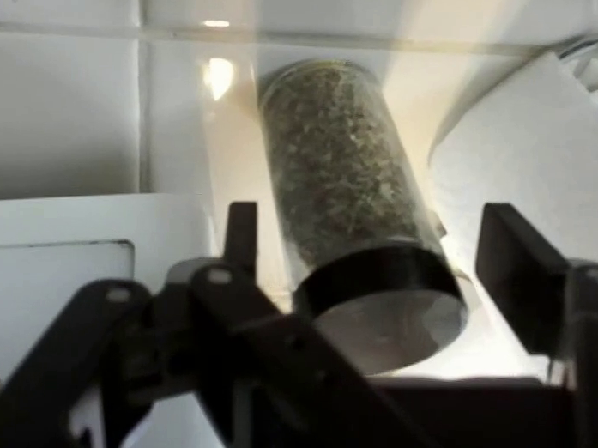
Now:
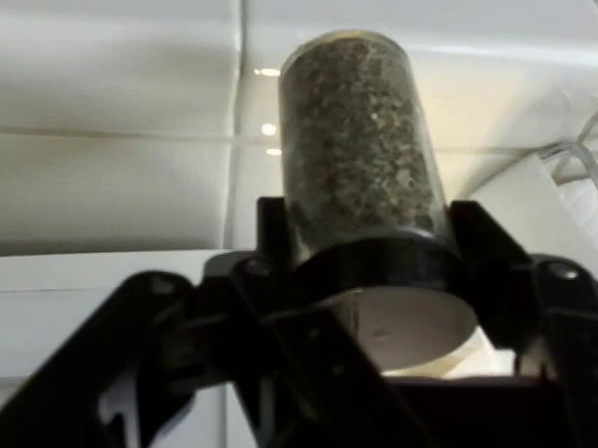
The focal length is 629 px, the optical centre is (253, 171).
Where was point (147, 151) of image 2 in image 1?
[17, 52]
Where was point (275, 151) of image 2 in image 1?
[202, 52]
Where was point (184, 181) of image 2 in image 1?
[79, 100]
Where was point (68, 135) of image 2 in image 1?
out of view
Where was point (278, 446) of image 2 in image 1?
on the gripper
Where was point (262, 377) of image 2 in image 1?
on the gripper
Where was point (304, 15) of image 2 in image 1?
out of view
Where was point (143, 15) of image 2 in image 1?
out of view
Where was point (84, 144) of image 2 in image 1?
out of view
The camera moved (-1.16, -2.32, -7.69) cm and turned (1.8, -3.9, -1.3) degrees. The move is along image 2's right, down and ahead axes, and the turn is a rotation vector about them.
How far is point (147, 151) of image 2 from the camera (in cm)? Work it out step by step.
Match in image 1: (17, 52)
Lens distortion: small
With the camera's turn undone = (17, 52) rotated by (-1.8, 3.9, 1.3) degrees = (68, 70)
Parallax in y = 70 - 151 = -81 px
Pixels from centre = 70 - 171 = -101 px
Depth = (focal length * move down - pixels from centre * move ahead) / parallax = (629 * (-2.32) - (-101) * (-7.69)) / (-81) = (-1459.28 - 776.69) / (-81) = -2235.97 / (-81) = 27.6 cm
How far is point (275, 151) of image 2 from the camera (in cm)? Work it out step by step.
Match in image 1: (202, 52)
Lens distortion: small
With the camera's turn undone = (202, 52) rotated by (-1.8, 3.9, 1.3) degrees = (248, 72)
Parallax in y = 72 - 151 = -79 px
Pixels from centre = 72 - 171 = -99 px
Depth = (focal length * move down - pixels from centre * move ahead) / parallax = (629 * (-2.32) - (-99) * (-7.69)) / (-79) = (-1459.28 - 761.31) / (-79) = -2220.59 / (-79) = 28.1 cm
